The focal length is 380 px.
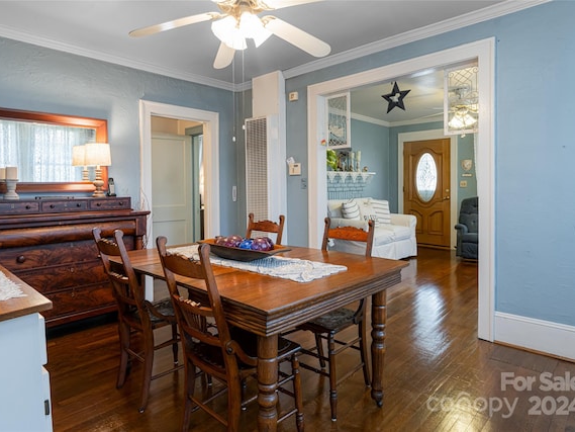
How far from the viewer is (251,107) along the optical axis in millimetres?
4572

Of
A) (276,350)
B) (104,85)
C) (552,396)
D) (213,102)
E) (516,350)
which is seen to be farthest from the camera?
(213,102)

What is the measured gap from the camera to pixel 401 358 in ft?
8.43

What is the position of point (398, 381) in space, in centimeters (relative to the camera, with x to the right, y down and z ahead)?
(66, 99, 226)

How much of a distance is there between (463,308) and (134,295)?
3043mm

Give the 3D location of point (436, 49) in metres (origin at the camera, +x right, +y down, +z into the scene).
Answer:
(1.21, -1.36, 3.09)

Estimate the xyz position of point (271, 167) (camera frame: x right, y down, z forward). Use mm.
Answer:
(-178, -530, 4127)

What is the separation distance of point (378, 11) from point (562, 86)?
4.42ft

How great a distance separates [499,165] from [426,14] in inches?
49.5

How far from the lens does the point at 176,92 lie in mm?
4139

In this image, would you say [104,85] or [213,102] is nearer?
[104,85]

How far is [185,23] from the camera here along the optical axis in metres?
1.95

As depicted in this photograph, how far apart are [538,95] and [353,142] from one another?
14.3 feet

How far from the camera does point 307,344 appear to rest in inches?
110

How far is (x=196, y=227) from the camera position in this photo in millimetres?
5905

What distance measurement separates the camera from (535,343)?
8.80 ft

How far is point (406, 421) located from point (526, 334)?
1411 mm

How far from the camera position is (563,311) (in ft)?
8.45

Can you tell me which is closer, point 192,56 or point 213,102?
point 192,56

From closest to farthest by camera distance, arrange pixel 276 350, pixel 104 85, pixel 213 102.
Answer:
pixel 276 350 → pixel 104 85 → pixel 213 102

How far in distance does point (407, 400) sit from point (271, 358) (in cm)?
110

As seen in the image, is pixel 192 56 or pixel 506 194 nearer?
pixel 506 194

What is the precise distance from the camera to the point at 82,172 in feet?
11.2
